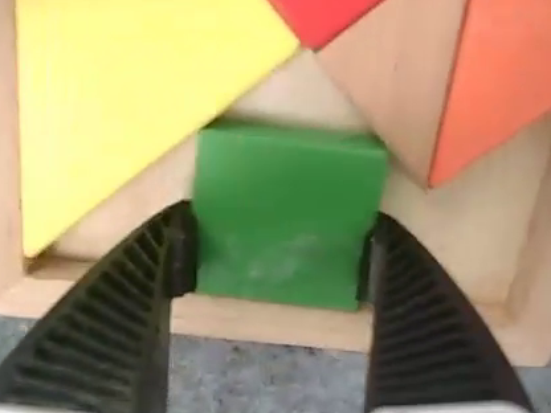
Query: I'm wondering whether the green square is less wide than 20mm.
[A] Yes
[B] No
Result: B
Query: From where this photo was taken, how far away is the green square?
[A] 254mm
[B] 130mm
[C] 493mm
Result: B
